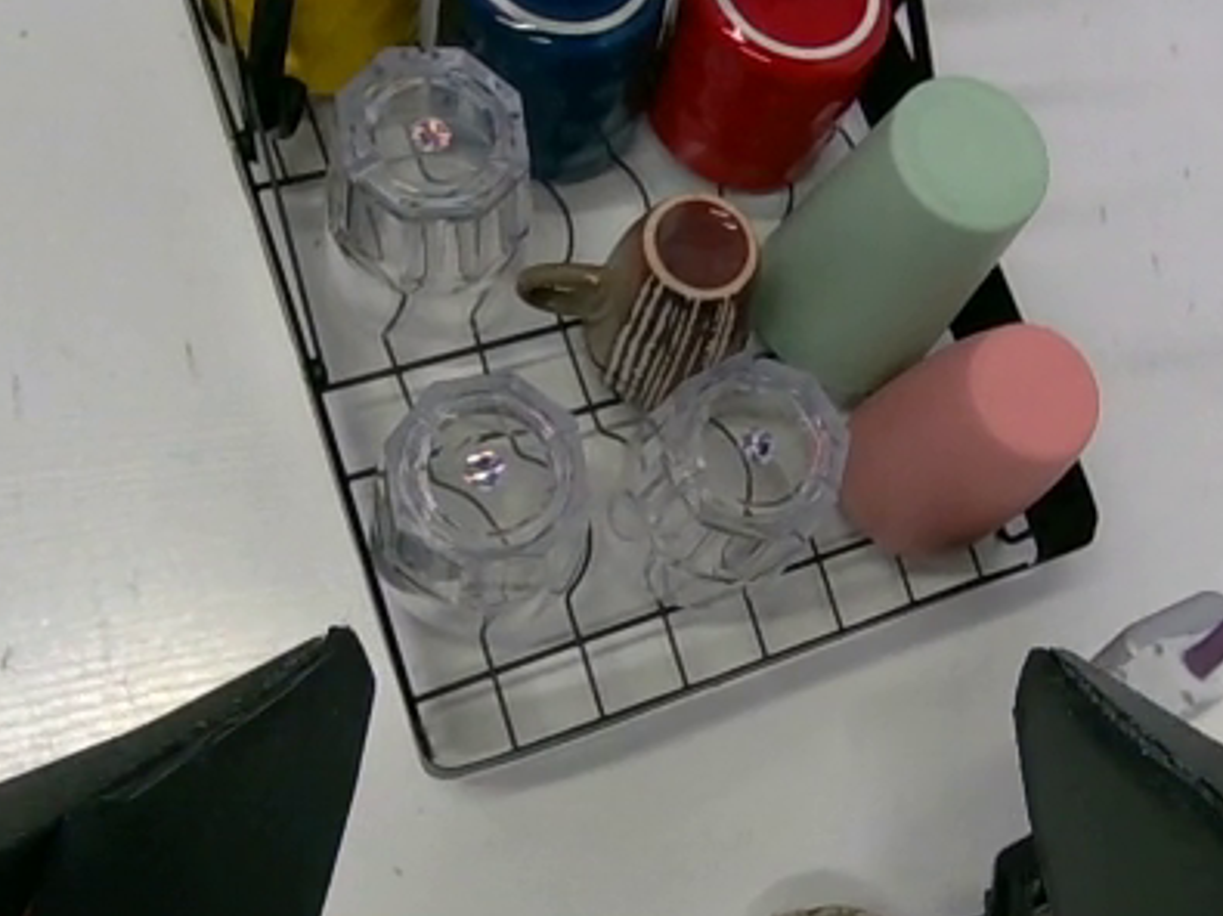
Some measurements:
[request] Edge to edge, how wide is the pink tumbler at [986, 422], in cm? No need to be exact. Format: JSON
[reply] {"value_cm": 7}
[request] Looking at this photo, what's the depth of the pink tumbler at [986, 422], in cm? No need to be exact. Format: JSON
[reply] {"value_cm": 42}
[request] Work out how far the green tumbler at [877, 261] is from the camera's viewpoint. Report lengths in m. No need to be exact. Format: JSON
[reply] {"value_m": 0.44}
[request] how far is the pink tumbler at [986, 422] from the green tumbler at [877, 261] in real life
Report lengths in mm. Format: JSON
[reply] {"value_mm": 72}
